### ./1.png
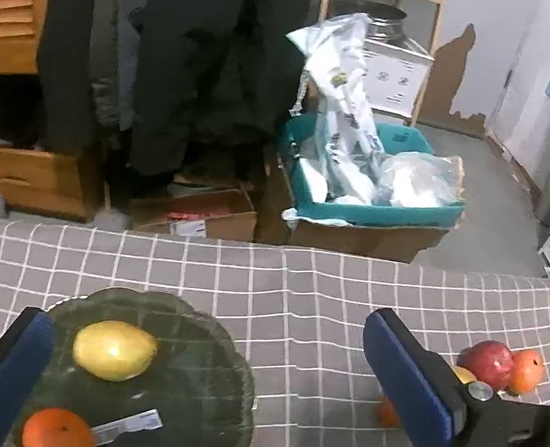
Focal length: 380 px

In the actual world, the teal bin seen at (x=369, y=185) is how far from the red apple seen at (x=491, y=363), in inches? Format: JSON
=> {"estimate_in": 16.3}
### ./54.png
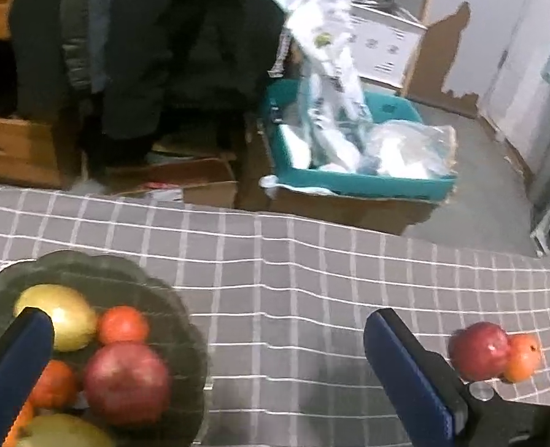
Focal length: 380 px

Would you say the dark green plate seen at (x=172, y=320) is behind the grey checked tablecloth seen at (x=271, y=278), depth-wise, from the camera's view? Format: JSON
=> {"estimate": false}
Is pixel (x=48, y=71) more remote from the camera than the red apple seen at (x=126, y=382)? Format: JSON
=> {"estimate": true}
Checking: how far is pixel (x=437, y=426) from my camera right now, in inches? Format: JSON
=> {"estimate_in": 2.8}
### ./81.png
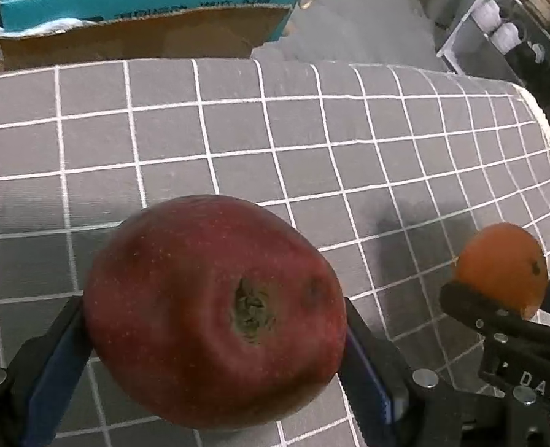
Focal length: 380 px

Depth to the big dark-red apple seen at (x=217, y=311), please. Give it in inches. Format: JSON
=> {"estimate_in": 3.0}
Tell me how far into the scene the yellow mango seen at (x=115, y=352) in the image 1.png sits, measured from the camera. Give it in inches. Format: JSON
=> {"estimate_in": 12.5}
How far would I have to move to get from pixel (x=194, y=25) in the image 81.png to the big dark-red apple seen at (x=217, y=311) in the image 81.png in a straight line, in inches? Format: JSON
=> {"estimate_in": 15.2}
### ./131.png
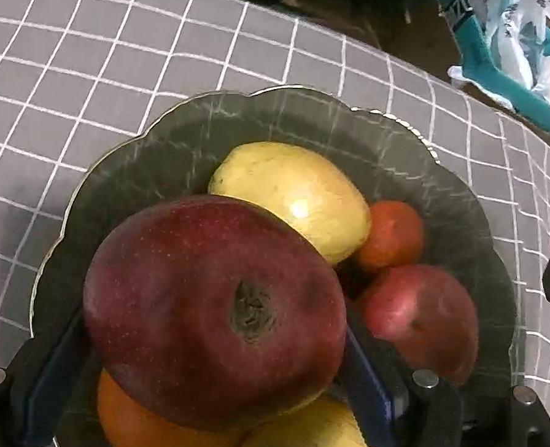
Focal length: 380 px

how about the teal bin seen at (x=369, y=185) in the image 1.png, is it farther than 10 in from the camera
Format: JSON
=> {"estimate": true}
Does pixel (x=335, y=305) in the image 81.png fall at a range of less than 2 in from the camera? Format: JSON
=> {"estimate": false}
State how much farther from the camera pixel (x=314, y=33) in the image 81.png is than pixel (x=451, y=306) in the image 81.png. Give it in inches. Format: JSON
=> {"estimate_in": 28.7}
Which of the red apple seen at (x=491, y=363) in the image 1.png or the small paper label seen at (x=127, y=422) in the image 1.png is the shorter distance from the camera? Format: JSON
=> {"estimate": "small paper label"}
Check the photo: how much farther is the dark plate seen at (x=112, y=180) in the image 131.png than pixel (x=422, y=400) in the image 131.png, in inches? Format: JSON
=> {"estimate_in": 3.4}
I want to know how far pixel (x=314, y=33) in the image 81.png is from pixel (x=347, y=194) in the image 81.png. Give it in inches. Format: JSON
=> {"estimate_in": 33.0}
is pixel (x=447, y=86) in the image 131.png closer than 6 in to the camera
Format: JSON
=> {"estimate": false}
